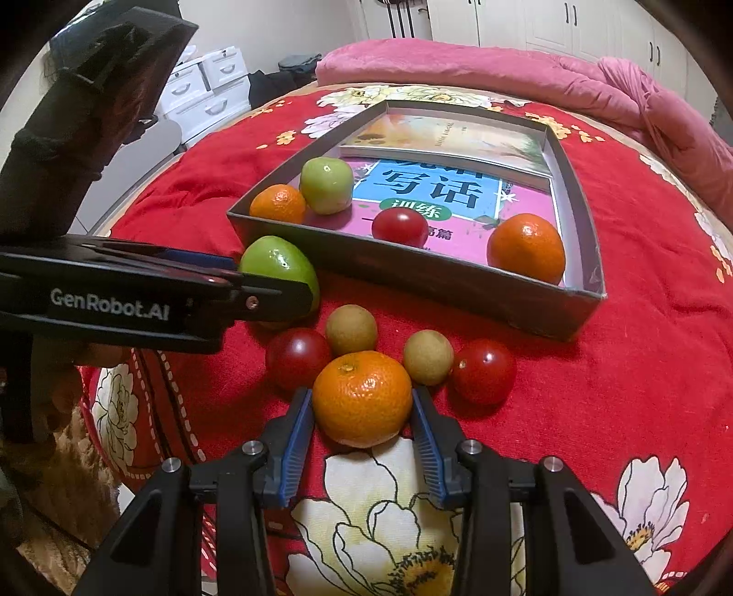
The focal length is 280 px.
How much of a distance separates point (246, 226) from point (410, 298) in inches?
4.39

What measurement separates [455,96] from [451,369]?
0.481 metres

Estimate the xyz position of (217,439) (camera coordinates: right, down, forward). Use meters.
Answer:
(-0.071, 0.058, 0.116)

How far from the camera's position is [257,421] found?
121 mm

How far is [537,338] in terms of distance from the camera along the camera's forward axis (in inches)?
4.73

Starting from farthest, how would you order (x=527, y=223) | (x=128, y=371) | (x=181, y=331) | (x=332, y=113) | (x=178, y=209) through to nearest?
(x=332, y=113)
(x=178, y=209)
(x=128, y=371)
(x=527, y=223)
(x=181, y=331)

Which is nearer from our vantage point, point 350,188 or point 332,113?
point 350,188

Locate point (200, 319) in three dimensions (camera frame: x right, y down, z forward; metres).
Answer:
(-0.049, 0.000, 0.075)

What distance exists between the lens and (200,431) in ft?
0.387

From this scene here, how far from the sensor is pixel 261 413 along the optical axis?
0.123m

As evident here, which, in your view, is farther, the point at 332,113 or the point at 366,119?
the point at 332,113

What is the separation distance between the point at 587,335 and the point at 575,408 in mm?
43

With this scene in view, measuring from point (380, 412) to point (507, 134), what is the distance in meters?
0.337

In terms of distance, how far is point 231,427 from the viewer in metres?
0.119

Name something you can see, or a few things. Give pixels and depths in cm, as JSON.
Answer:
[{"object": "tomato", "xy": [298, 358], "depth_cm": 12.1}, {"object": "brown ball", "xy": [352, 329], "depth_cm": 12.5}]

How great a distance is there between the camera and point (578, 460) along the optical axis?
3.18 inches

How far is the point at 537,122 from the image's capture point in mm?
232

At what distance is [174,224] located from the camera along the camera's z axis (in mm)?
231
